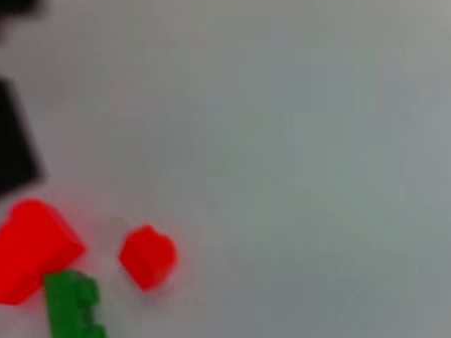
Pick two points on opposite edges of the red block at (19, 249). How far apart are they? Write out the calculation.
True span ≈ 2.2 cm
Endpoints: (1, 227), (42, 277)
Span in the image = √((42 − 1)² + (277 − 227)²) = 65 px
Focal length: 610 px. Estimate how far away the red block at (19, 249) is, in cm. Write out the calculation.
Distance = focal length × true span ÷ span in the image = 610 × 2.2 ÷ 65 = 20.6 cm
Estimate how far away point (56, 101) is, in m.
0.224
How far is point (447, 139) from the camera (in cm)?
21.2
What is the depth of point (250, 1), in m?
0.224
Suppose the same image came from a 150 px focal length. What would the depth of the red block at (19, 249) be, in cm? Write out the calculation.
Distance = focal length × true span ÷ span in the image = 150 × 2.2 ÷ 65 = 5.1 cm
